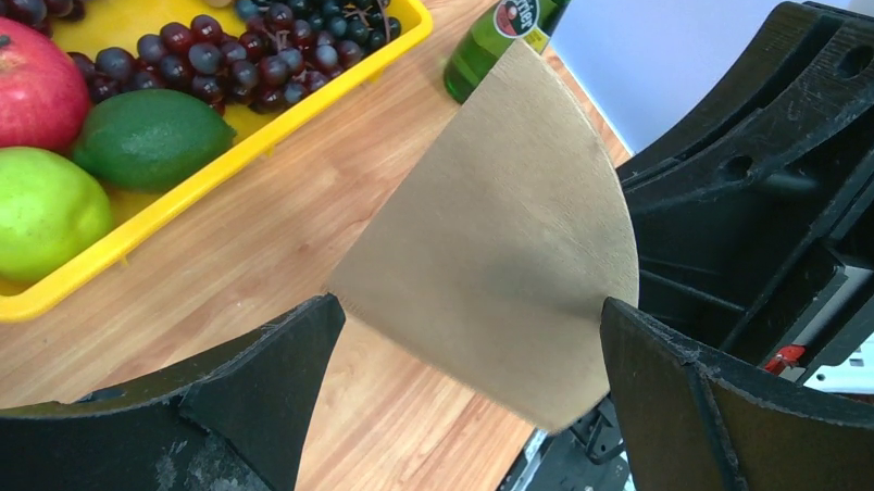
Input: Should the end effector go left or right so it's aligned with the green bottle at x=523, y=17?
Output: right
Input: How far apart are the jaw tips and the brown paper coffee filter at x=488, y=260?
Output: approximately 1.7 centimeters
Input: would 43 centimeters of forward travel leave the gripper short of the green bottle at x=523, y=17
Output: no
